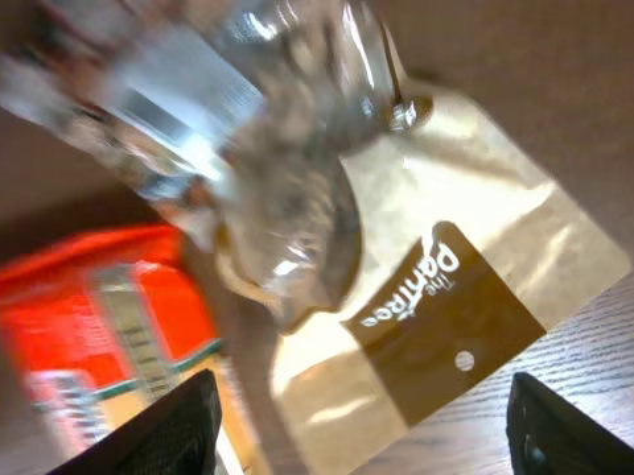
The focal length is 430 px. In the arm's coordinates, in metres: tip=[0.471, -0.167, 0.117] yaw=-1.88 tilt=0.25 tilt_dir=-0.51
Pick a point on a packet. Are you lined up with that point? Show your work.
Packet: at (102, 325)
Going straight down, the gripper lands at: (353, 262)
Error right in the picture ≈ -0.108 m
Error up in the picture ≈ -0.020 m
Picture right, in the arm's axes = (cos(yaw), sin(yaw)) = (cos(-1.88), sin(-1.88)) = (-0.304, -0.953)
Picture up, in the arm's axes = (-sin(yaw), cos(yaw)) = (0.953, -0.304)
Move = error right * picture right + error up * picture up = -0.108 * (-0.304, -0.953) + (-0.020) * (0.953, -0.304) = (0.014, 0.109) m
Goal = tip + move = (0.471, -0.167) + (0.014, 0.109) = (0.485, -0.058) m
Distance to move = sqrt(0.014^2 + 0.109^2) = 0.110 m
Lined up (within 0.02 m)? 0.110 >= 0.02, so no
